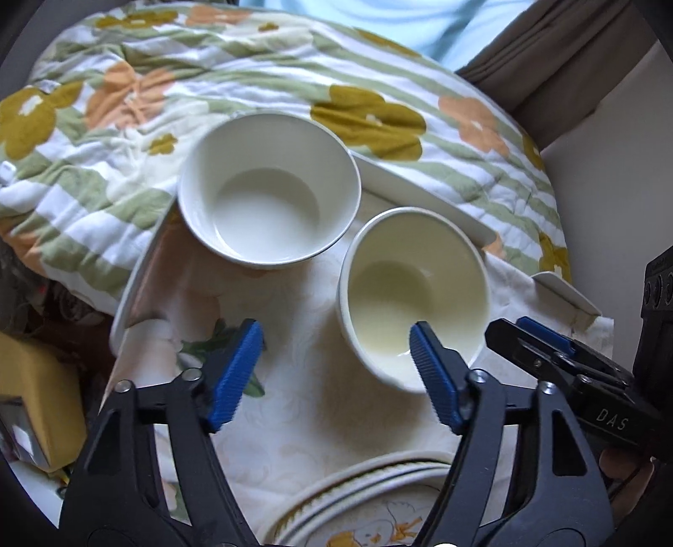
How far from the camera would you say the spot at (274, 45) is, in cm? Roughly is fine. 52 cm.
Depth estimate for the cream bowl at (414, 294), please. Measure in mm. Roughly 204 mm from the viewpoint.
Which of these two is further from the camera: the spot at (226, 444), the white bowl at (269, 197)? That's the white bowl at (269, 197).
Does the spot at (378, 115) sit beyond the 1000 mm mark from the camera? nope
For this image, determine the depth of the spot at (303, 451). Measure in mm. Estimated at 145 mm.
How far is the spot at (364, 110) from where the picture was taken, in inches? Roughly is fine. Roughly 21 in from the viewpoint.
